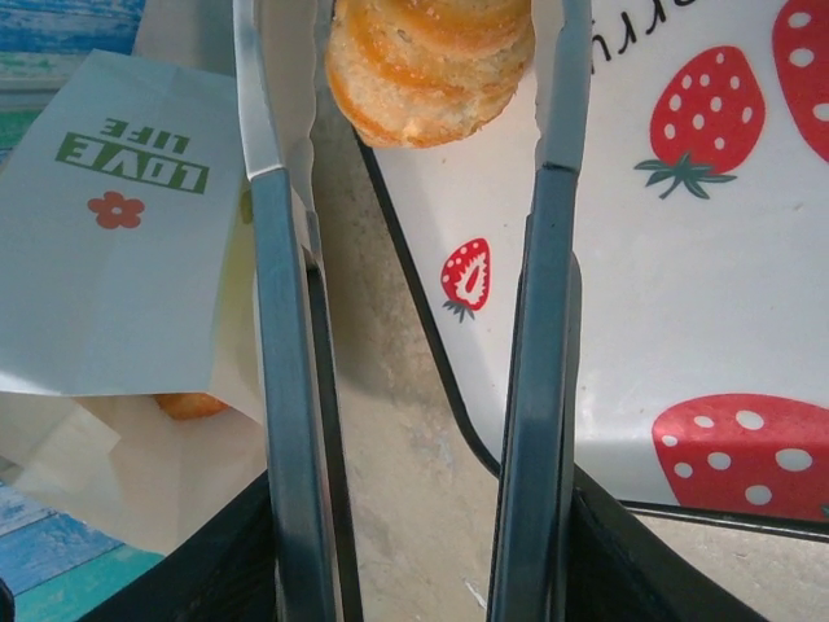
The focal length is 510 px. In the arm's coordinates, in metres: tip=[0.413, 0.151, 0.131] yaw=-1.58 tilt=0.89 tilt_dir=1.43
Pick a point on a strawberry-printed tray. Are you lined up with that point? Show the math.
Strawberry-printed tray: pixel (704, 207)
Where the gripper would land if it went straight down: (708, 319)
Offset right in the image ≈ -0.007 m
Offset up in the image ≈ 0.036 m
Image right, in the arm's axes = (cos(yaw), sin(yaw)) = (cos(-1.58), sin(-1.58)) = (-0.009, -1.000)
Image up, in the arm's axes = (-sin(yaw), cos(yaw)) = (1.000, -0.009)
Move = offset right × image right + offset up × image up = -0.007 × (-0.009, -1.000) + 0.036 × (1.000, -0.009) = (0.036, 0.007) m
New position = tip + move = (0.413, 0.151) + (0.036, 0.007) = (0.449, 0.158) m
Distance to move = √(0.036² + 0.007²) = 0.037 m
Lined up (within 0.02 m)? 0.037 ≥ 0.02, so no
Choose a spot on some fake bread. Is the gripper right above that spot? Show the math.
Fake bread: pixel (435, 84)
Where the gripper would land if it went straight down: (708, 319)
Offset right in the image ≈ -0.065 m
Offset up in the image ≈ 0.072 m
Image right, in the arm's axes = (cos(yaw), sin(yaw)) = (cos(-1.58), sin(-1.58)) = (-0.009, -1.000)
Image up, in the arm's axes = (-sin(yaw), cos(yaw)) = (1.000, -0.009)
Move = offset right × image right + offset up × image up = -0.065 × (-0.009, -1.000) + 0.072 × (1.000, -0.009) = (0.073, 0.064) m
New position = tip + move = (0.413, 0.151) + (0.073, 0.064) = (0.486, 0.215) m
Distance to move = √(0.073² + 0.064²) = 0.097 m
Lined up (within 0.02 m)? 0.097 ≥ 0.02, so no
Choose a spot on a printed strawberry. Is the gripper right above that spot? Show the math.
Printed strawberry: pixel (709, 113)
Where the gripper would land if it went straight down: (708, 319)
Offset right in the image ≈ -0.011 m
Offset up in the image ≈ 0.063 m
Image right, in the arm's axes = (cos(yaw), sin(yaw)) = (cos(-1.58), sin(-1.58)) = (-0.009, -1.000)
Image up, in the arm's axes = (-sin(yaw), cos(yaw)) = (1.000, -0.009)
Move = offset right × image right + offset up × image up = -0.011 × (-0.009, -1.000) + 0.063 × (1.000, -0.009) = (0.063, 0.010) m
New position = tip + move = (0.413, 0.151) + (0.063, 0.010) = (0.476, 0.161) m
Distance to move = √(0.063² + 0.010²) = 0.064 m
Lined up (within 0.02 m)? 0.064 ≥ 0.02, so no
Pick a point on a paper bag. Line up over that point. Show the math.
Paper bag: pixel (127, 236)
Where the gripper would land if it went straight down: (708, 319)
Offset right in the image ≈ -0.219 m
Offset up in the image ≈ 0.010 m
Image right, in the arm's axes = (cos(yaw), sin(yaw)) = (cos(-1.58), sin(-1.58)) = (-0.009, -1.000)
Image up, in the arm's axes = (-sin(yaw), cos(yaw)) = (1.000, -0.009)
Move = offset right × image right + offset up × image up = -0.219 × (-0.009, -1.000) + 0.010 × (1.000, -0.009) = (0.012, 0.219) m
New position = tip + move = (0.413, 0.151) + (0.012, 0.219) = (0.425, 0.370) m
Distance to move = √(0.012² + 0.219²) = 0.219 m
Lined up to begin with (within 0.02 m)? 0.219 ≥ 0.02, so no
